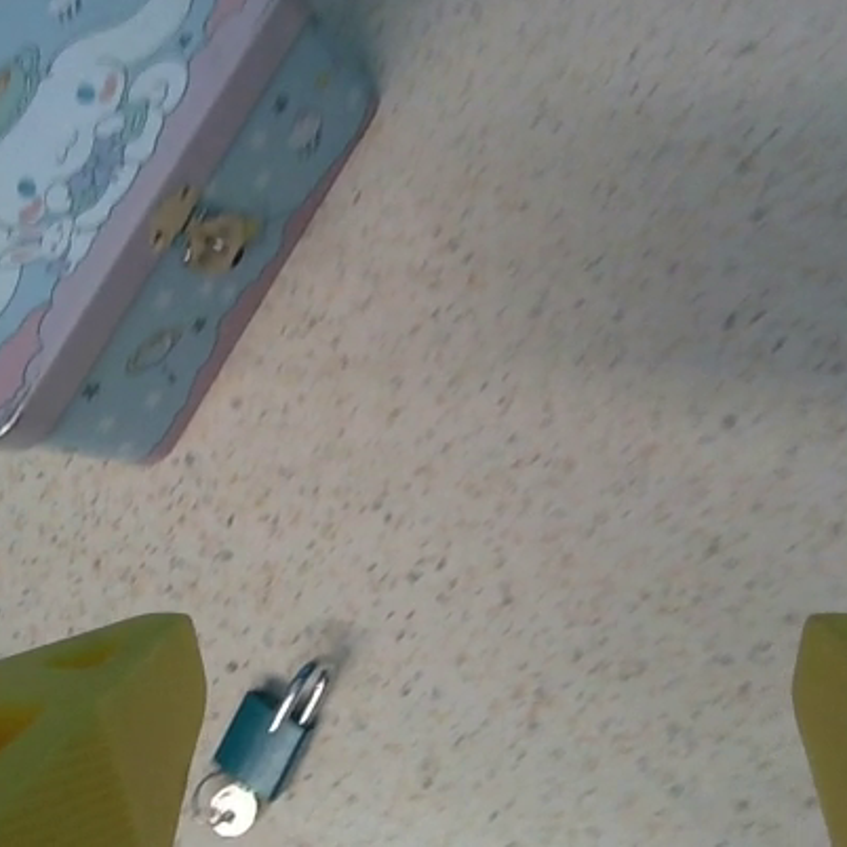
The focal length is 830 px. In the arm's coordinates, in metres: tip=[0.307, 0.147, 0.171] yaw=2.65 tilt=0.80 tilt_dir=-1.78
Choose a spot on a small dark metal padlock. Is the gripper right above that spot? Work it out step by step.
Small dark metal padlock: pixel (268, 732)
Where the gripper would land: (647, 623)
Gap right in the picture ≈ -0.118 m
Gap up in the picture ≈ -0.032 m
Picture right, in the arm's axes = (cos(yaw), sin(yaw)) = (cos(2.65), sin(2.65)) = (-0.882, 0.472)
Picture up, in the arm's axes = (-sin(yaw), cos(yaw)) = (-0.472, -0.882)
Move = gap right * picture right + gap up * picture up = -0.118 * (-0.882, 0.472) + (-0.032) * (-0.472, -0.882) = (0.119, -0.027) m
Target = tip + move = (0.307, 0.147) + (0.119, -0.027) = (0.426, 0.120) m
Distance to move = sqrt(0.119^2 + (-0.027)^2) = 0.122 m
Lined up (within 0.02 m)? 0.122 >= 0.02, so no
